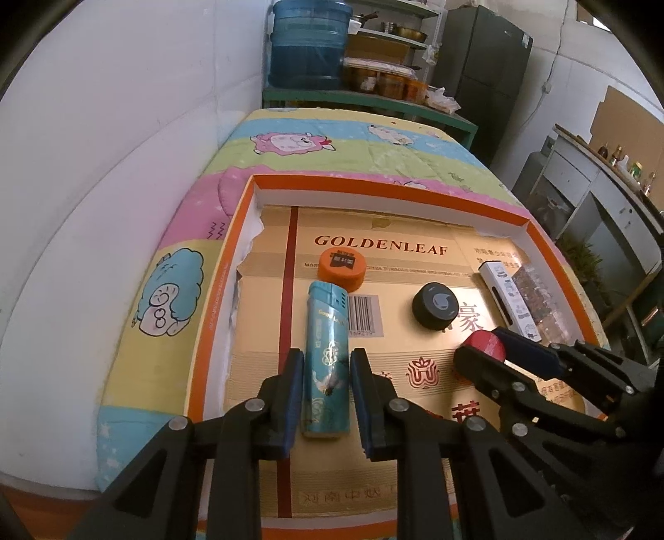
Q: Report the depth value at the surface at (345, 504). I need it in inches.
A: 3.5 in
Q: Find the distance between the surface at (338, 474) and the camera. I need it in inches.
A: 3.8 in
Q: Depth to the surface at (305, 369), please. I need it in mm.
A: 117 mm
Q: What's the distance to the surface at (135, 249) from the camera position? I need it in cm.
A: 15.2 cm
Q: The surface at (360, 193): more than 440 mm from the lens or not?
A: no
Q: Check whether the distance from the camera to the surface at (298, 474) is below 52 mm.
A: no
